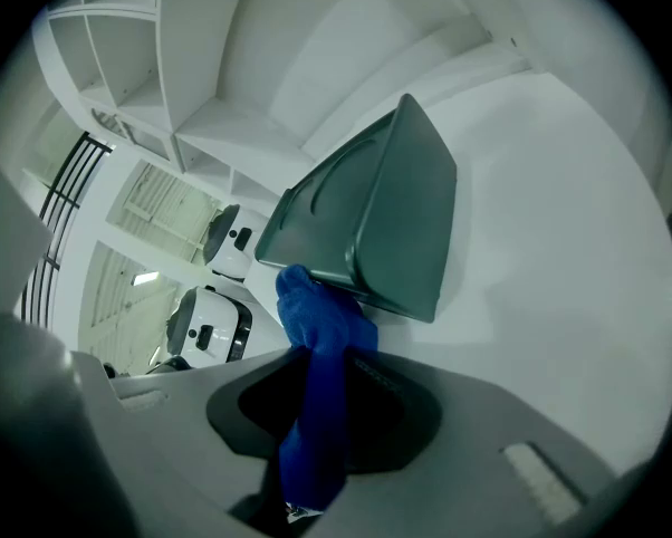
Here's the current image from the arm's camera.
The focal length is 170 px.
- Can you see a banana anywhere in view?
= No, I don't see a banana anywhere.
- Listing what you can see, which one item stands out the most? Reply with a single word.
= Bin
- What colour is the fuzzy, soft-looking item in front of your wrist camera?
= Bright blue
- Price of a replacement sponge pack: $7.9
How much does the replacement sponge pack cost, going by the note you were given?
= $7.9
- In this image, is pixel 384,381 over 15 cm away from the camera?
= No.
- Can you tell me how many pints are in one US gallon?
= There are 8 US pints in one US gallon.
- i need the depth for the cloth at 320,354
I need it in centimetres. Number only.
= 9
